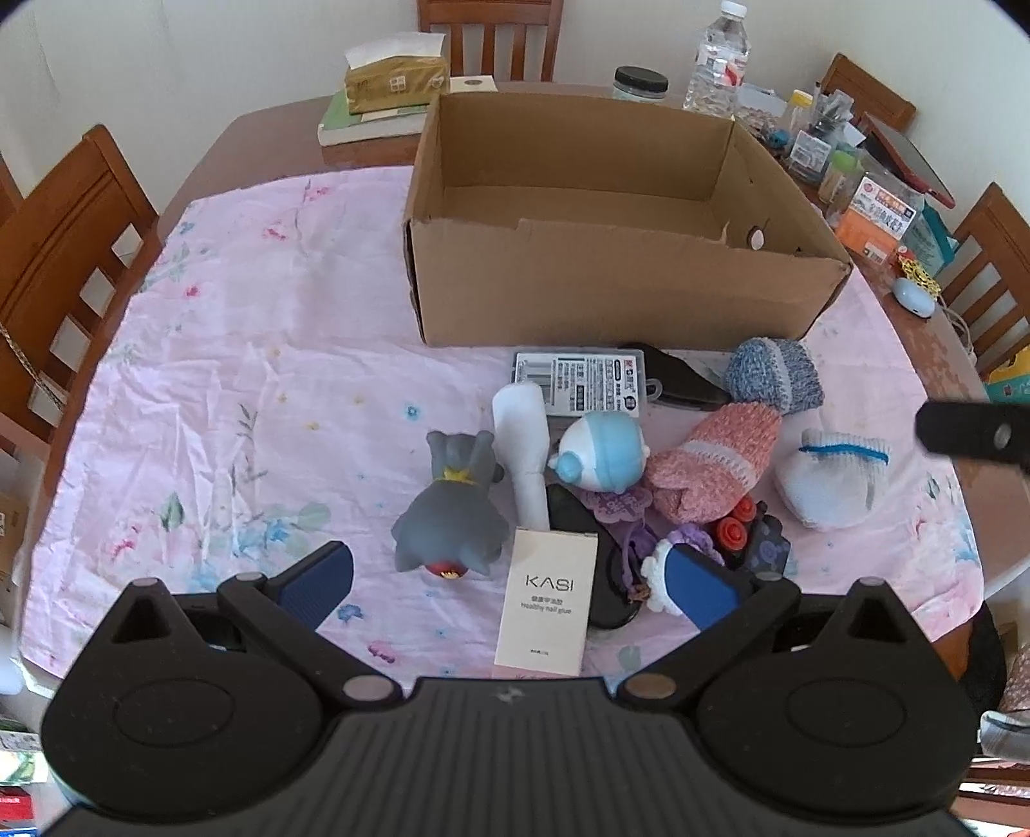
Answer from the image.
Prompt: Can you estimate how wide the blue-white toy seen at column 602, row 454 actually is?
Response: Close to 5 cm.

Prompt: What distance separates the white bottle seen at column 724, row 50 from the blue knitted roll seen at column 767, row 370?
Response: Estimated: 45 cm.

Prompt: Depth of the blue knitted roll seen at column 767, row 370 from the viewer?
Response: Looks like 28 cm.

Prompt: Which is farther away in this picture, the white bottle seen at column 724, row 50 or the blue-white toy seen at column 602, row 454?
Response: The white bottle is the more distant one.

